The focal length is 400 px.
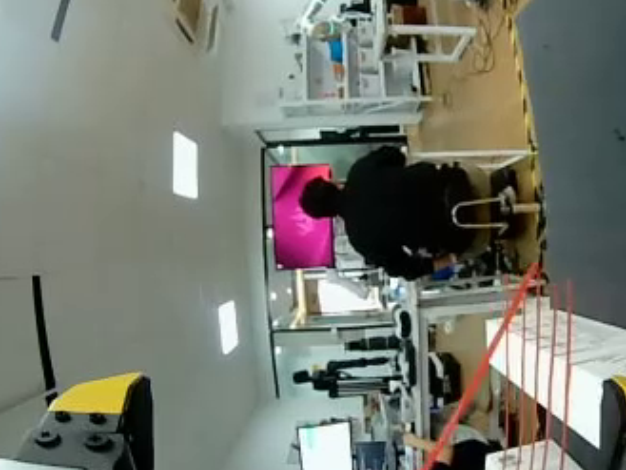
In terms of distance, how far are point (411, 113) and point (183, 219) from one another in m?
3.033

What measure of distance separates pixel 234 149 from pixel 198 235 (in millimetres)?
1773

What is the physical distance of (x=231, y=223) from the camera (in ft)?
17.596

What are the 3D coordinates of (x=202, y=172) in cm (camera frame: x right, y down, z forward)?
(-124.6, -68.0, 433.8)

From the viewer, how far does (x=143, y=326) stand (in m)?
2.882

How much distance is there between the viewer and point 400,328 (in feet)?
6.486

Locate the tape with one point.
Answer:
(491, 345)

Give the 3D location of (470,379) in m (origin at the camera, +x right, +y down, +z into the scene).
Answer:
(1.406, 1.359, 3.320)

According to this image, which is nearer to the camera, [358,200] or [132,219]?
[358,200]

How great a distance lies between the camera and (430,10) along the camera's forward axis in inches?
147.20

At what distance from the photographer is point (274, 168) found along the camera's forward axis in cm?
230.0

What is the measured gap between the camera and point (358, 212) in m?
1.728

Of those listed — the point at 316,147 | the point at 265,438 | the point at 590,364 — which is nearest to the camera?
the point at 590,364

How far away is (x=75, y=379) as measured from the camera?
1.935 meters

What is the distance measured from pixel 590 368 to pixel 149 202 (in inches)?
129.00

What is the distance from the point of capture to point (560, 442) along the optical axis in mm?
447

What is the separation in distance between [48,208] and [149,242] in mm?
1257

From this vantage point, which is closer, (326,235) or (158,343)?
(326,235)
